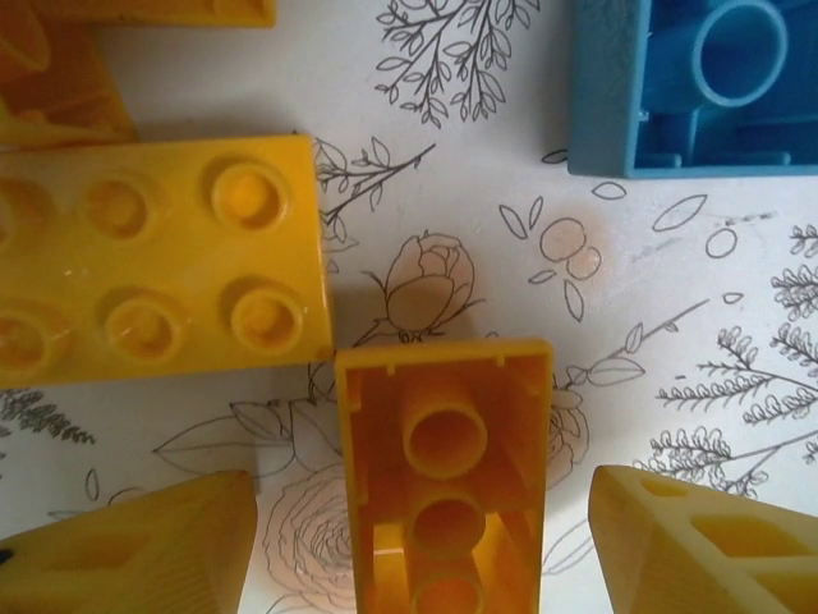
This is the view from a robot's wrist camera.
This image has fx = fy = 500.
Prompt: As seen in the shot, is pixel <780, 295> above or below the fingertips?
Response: above

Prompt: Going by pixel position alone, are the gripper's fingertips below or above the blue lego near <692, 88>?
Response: below

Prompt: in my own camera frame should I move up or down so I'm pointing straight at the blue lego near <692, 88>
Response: up

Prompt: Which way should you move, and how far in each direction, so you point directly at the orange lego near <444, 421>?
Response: right 0.3 centimeters; up 1.9 centimeters

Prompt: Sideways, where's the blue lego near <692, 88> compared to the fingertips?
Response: right 3.5 centimeters

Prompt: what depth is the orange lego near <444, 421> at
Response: 8.2 centimeters

